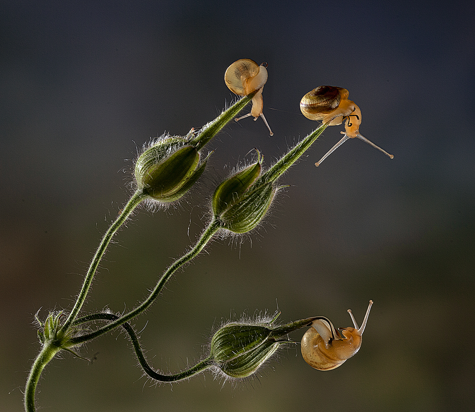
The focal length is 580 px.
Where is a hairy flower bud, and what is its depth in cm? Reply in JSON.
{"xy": [249, 344], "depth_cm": 8.4}
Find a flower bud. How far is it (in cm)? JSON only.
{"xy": [242, 200], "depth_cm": 8.3}
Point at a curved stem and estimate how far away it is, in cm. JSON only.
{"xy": [157, 288], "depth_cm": 7.9}
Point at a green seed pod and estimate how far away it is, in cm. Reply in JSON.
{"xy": [168, 170], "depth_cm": 8.2}
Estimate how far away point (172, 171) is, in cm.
8.2
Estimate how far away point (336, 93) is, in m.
0.085
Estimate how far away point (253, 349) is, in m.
0.085
